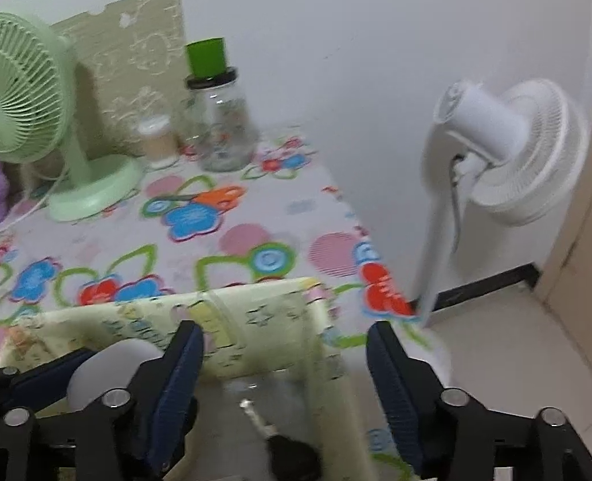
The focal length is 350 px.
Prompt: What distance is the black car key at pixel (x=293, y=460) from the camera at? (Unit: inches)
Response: 7.1 in.

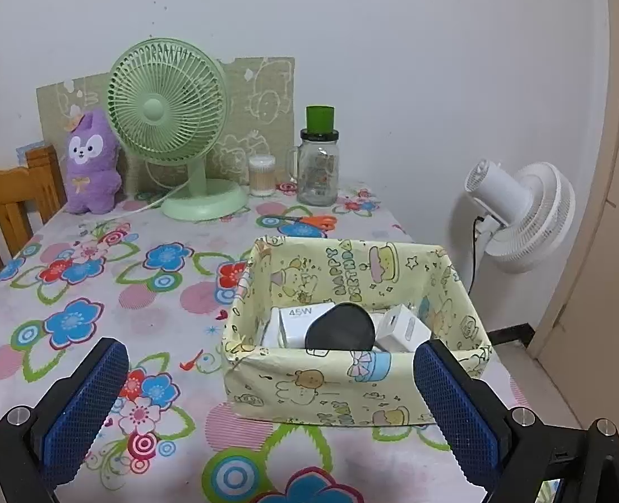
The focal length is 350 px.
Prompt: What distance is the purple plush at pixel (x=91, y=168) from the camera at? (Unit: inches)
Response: 22.7 in.

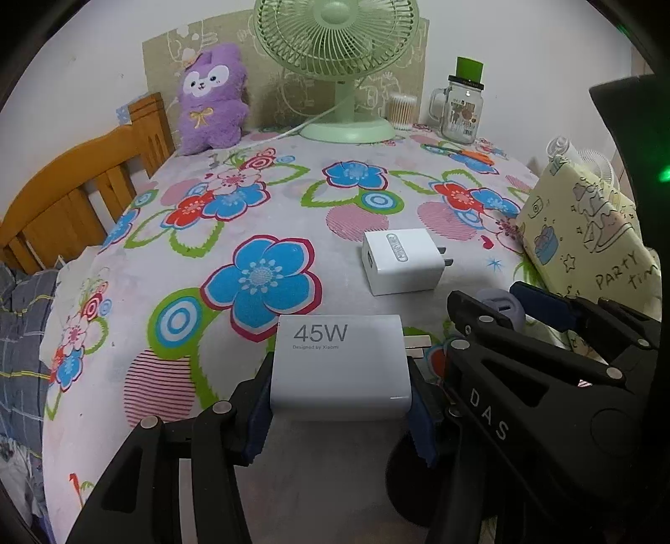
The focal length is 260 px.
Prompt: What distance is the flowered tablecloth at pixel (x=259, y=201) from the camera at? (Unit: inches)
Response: 9.4 in.

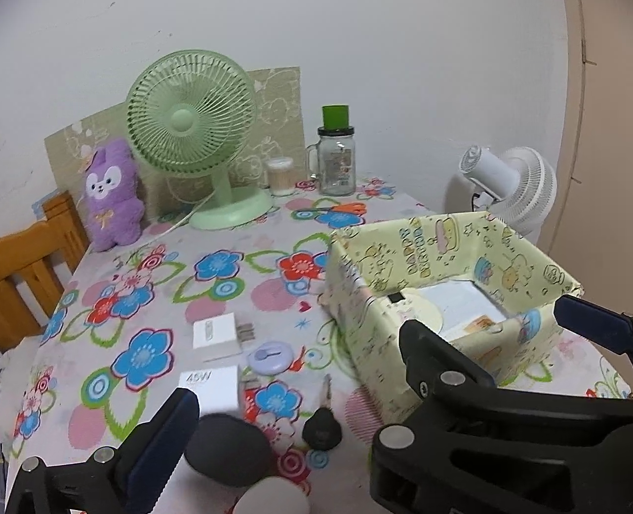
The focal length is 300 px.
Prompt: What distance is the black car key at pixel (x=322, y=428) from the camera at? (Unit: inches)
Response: 8.3 in.

